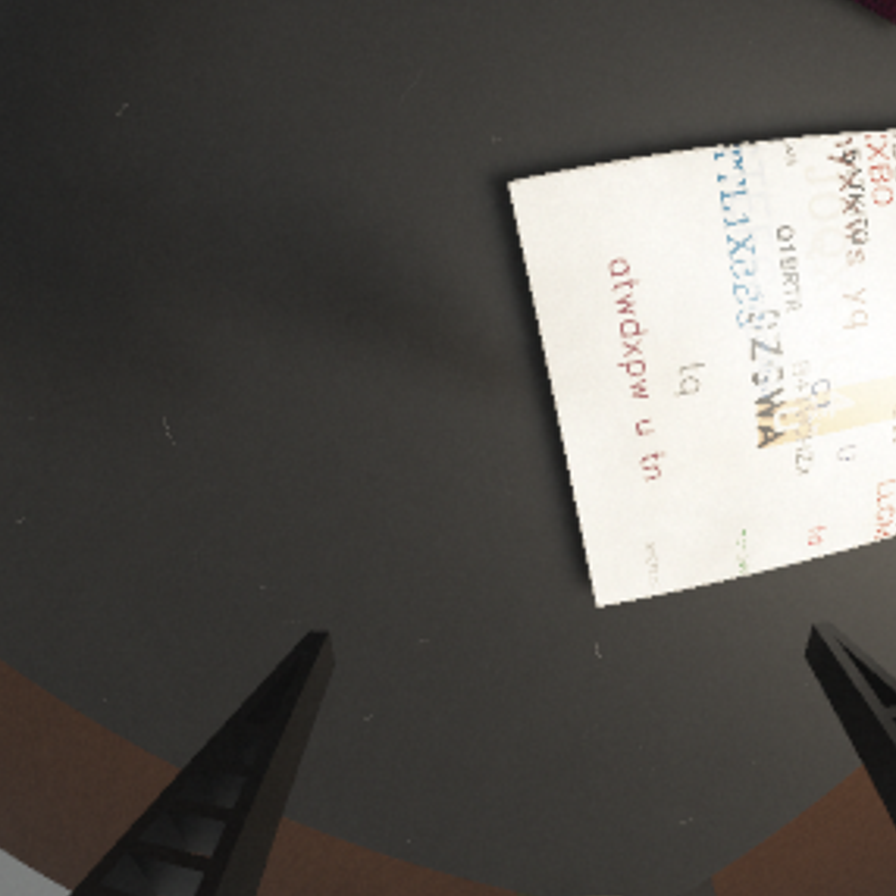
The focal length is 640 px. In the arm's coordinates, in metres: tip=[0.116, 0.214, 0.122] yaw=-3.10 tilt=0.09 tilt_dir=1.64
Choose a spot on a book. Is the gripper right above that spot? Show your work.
Book: at (806, 339)
Where the gripper would land: (552, 431)
Error right in the picture ≈ 0.077 m
Error up in the picture ≈ 0.035 m
Picture right, in the arm's axes = (cos(yaw), sin(yaw)) = (cos(-3.10), sin(-3.10)) = (-0.999, -0.042)
Picture up, in the arm's axes = (-sin(yaw), cos(yaw)) = (0.042, -0.999)
Move = error right × picture right + error up × picture up = 0.077 × (-0.999, -0.042) + 0.035 × (0.042, -0.999) = (-0.075, -0.038) m
Goal = tip + move = (0.116, 0.214) + (-0.075, -0.038) = (0.041, 0.176) m
Distance to move = √((-0.075)² + (-0.038)²) = 0.084 m
Lined up (within 0.02 m)? 0.084 ≥ 0.02, so no
